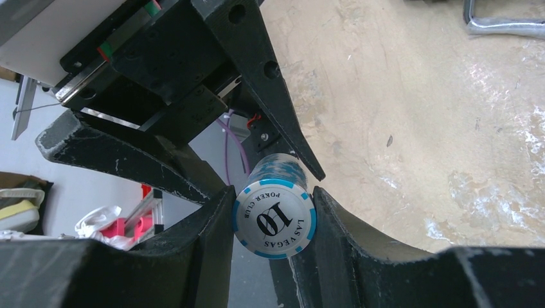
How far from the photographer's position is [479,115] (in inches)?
10.86

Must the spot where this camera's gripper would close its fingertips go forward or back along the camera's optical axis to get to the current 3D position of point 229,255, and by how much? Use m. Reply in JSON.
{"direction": "back", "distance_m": 0.031}

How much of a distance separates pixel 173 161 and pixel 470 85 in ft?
0.987

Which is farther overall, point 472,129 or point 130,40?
point 472,129

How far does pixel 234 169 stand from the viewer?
0.565m

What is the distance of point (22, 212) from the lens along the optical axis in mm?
1815

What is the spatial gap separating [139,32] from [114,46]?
0.012 meters

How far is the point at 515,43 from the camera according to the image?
264 millimetres

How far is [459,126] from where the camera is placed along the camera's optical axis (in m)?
0.288

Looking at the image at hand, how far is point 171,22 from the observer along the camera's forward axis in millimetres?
110

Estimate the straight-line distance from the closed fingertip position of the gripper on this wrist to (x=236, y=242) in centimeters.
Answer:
40.0

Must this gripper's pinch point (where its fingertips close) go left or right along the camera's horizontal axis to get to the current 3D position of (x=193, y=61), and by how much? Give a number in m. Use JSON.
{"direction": "left", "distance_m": 0.039}

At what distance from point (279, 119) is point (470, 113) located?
24.0 centimetres

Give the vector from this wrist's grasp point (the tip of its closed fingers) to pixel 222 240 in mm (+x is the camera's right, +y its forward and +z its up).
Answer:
(-18, -45, -4)

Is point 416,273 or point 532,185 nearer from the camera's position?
point 416,273

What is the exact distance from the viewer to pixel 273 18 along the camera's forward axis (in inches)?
22.35

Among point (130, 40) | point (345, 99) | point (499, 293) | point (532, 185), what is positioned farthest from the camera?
point (345, 99)

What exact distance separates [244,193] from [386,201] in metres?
0.252

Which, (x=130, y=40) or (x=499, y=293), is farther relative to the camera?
(x=130, y=40)

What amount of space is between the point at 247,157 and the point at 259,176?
40.7cm

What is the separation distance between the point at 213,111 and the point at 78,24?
8.7 cm

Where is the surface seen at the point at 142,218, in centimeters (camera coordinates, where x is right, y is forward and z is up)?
(-41.0, 84.1, -18.4)

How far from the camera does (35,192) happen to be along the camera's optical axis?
1914mm

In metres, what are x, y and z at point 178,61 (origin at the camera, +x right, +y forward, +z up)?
(-0.046, 0.129, 0.045)

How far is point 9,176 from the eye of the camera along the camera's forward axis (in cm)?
185.7

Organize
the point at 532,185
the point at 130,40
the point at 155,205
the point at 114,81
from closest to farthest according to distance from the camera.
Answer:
the point at 130,40
the point at 114,81
the point at 532,185
the point at 155,205

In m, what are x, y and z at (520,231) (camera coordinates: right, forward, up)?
(0.211, 0.240, -0.064)
